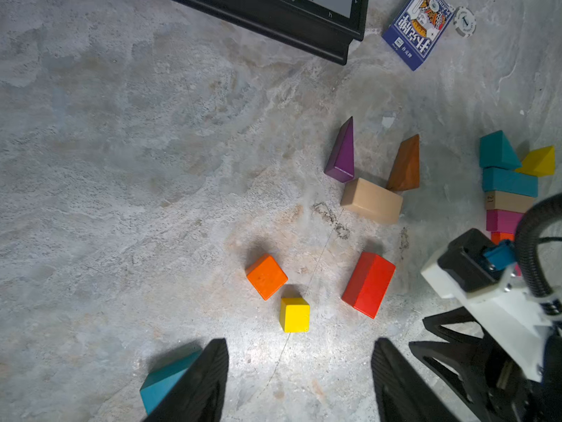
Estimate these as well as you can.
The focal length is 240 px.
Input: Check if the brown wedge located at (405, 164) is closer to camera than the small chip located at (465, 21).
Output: yes
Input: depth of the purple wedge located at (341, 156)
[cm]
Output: around 24.4 cm
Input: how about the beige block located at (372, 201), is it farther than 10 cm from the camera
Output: yes
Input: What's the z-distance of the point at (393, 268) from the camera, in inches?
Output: around 10.1 in
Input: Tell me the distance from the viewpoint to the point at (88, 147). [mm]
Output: around 228 mm
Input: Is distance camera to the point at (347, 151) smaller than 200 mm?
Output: no
